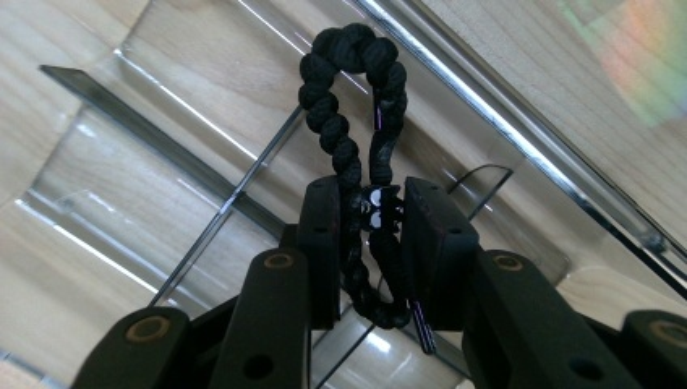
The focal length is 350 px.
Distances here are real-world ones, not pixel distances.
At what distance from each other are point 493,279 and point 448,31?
0.090 m

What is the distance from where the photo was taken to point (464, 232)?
2.89 inches

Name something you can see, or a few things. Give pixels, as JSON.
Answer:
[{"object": "black braided cord bracelet", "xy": [341, 104]}, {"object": "clear acrylic divided tray", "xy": [162, 146]}]

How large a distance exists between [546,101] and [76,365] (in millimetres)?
210

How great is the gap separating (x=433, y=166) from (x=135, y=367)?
107 mm

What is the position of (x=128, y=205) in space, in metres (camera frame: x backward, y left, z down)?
(-0.127, 0.078, 0.004)

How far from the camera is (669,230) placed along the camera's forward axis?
0.463ft

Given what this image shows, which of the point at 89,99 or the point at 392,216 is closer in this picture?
the point at 392,216

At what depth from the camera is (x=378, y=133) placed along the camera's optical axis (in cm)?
9.0

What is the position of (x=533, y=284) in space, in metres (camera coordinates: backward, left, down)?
(-0.064, -0.035, 0.016)

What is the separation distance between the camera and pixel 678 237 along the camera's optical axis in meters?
0.142

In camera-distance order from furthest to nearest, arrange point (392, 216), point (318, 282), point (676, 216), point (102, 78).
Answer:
point (676, 216) → point (102, 78) → point (392, 216) → point (318, 282)

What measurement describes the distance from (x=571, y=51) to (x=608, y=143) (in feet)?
0.124

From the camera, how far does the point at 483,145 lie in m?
0.128

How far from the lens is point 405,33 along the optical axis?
4.64 inches

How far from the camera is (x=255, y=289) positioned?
62 mm

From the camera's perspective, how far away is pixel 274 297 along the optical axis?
0.061 m

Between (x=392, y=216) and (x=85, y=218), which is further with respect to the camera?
(x=85, y=218)
